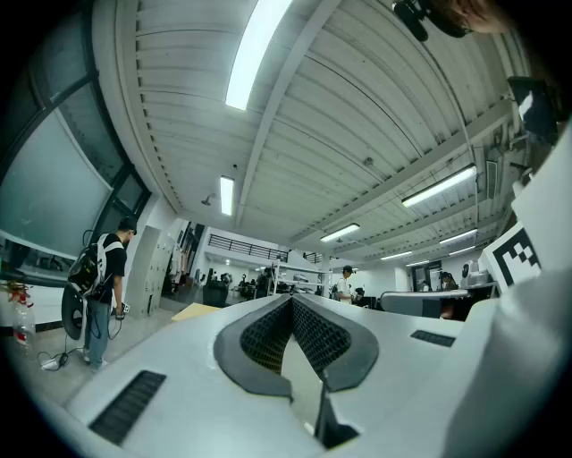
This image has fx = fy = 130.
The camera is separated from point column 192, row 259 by 6.04 m.
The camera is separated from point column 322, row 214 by 2.91 m.
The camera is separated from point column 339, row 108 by 1.04 m.
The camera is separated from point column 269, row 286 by 3.87 m.
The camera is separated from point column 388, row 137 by 1.17 m.
